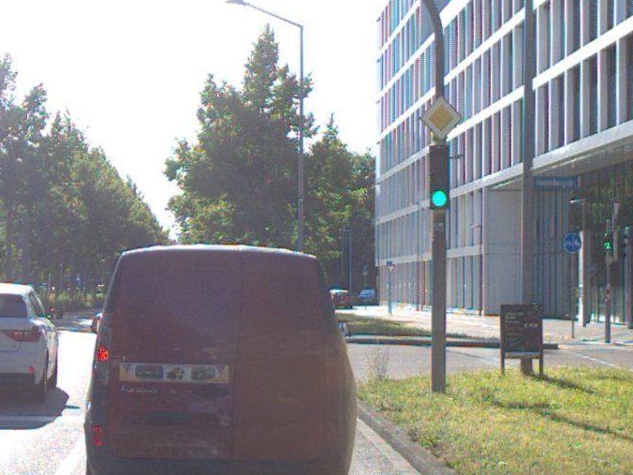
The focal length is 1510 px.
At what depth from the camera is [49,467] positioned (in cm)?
1262

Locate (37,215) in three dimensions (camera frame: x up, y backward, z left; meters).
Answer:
(0.96, -66.96, 12.41)

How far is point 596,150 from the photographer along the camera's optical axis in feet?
192

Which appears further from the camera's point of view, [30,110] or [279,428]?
[30,110]

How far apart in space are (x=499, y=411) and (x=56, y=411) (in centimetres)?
508

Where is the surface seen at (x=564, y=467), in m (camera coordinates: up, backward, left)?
(-1.67, -11.54, -1.88)

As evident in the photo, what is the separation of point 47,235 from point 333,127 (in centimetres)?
1591

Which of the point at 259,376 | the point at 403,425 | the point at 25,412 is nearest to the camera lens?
the point at 259,376

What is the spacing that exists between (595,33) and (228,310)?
52.1m

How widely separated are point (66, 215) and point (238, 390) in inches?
2542

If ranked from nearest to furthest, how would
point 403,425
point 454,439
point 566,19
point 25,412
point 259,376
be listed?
1. point 259,376
2. point 454,439
3. point 403,425
4. point 25,412
5. point 566,19

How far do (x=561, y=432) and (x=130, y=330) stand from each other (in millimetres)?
6443

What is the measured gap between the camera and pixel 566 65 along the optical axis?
62449 millimetres

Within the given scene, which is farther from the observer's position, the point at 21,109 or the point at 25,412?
the point at 21,109

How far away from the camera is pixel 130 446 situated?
9430 mm

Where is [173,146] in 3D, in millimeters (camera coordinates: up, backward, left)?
(3788, -66162, 6282)

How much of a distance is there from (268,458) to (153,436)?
75cm

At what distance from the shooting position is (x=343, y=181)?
211 ft

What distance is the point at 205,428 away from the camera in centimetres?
946

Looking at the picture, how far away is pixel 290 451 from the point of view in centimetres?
947

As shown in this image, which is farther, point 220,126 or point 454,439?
point 220,126

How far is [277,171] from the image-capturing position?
6394 cm

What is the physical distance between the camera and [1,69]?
65.3 meters
